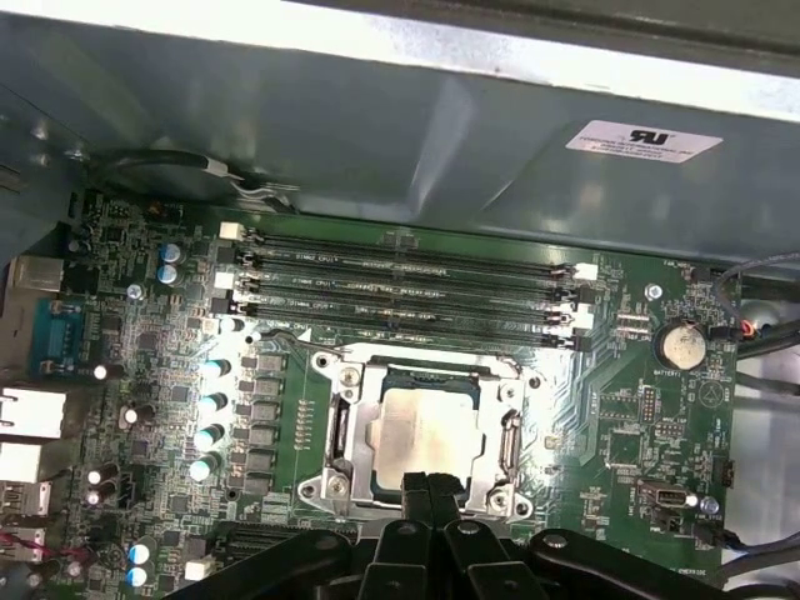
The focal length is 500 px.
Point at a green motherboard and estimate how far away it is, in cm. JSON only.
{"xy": [229, 306], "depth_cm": 19.6}
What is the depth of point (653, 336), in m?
0.226
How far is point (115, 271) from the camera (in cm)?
21.1
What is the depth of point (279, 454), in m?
0.212
